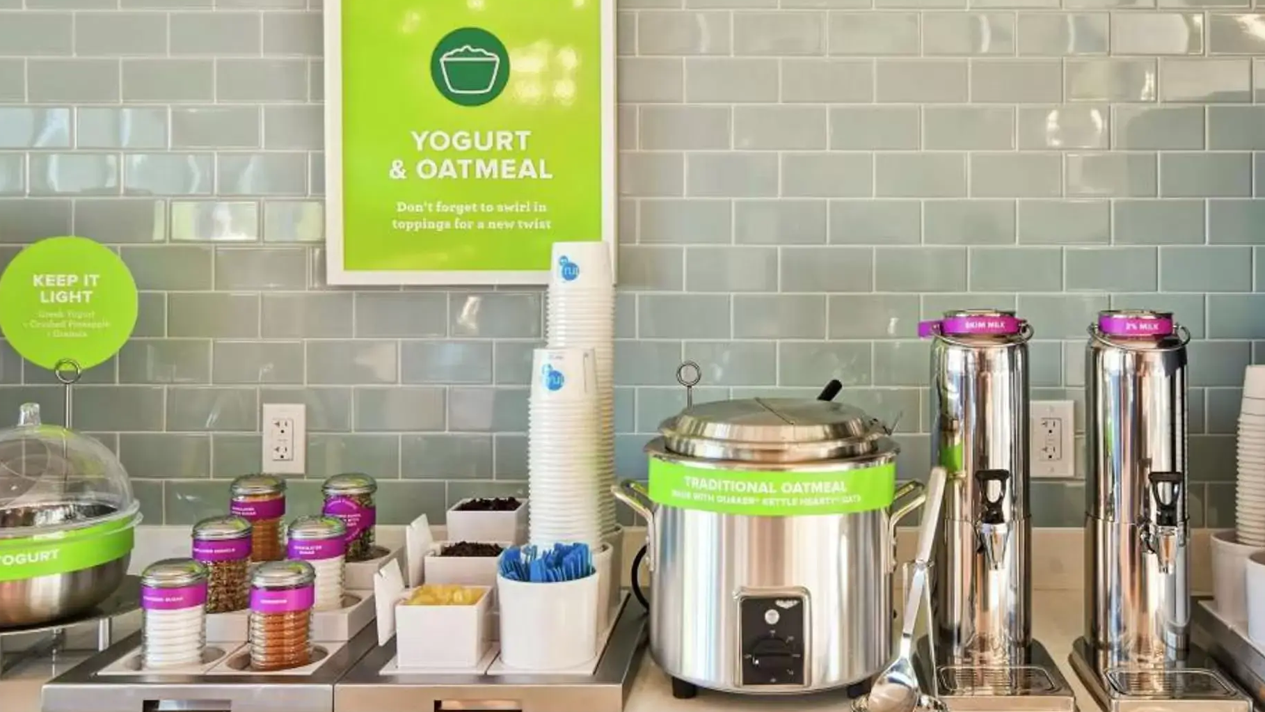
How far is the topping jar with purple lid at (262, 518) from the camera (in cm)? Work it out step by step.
Edges: (259, 473), (256, 562)
Physical span ≈ 13.2 cm
Span in pixels = √((259 − 256)² + (562 − 473)²) = 89 px
Focal length ≈ 1200 px
Depth = focal length × physical span ÷ span in pixels = 1200 × 13.2 ÷ 89 = 178.0 cm
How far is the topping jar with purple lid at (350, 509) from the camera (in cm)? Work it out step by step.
Edges: (348, 473), (348, 560)
Physical span ≈ 13.4 cm
Span in pixels = 560 − 473 = 87 px
Depth = focal length × physical span ÷ span in pixels = 1200 × 13.4 ÷ 87 = 184.8 cm
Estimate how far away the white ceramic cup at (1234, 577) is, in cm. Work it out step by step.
Edges: (1234, 532), (1215, 610)
Physical span ≈ 11.7 cm
Span in pixels = √((1234 − 1215)² + (610 − 532)²) = 80 px
Depth = focal length × physical span ÷ span in pixels = 1200 × 11.7 ÷ 80 = 175.5 cm
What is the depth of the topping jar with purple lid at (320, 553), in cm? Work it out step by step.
Edges: (324, 515), (316, 610)
Physical span ≈ 13.3 cm
Span in pixels = √((324 − 316)² + (610 − 515)²) = 95 px
Depth = focal length × physical span ÷ span in pixels = 1200 × 13.3 ÷ 95 = 168.0 cm
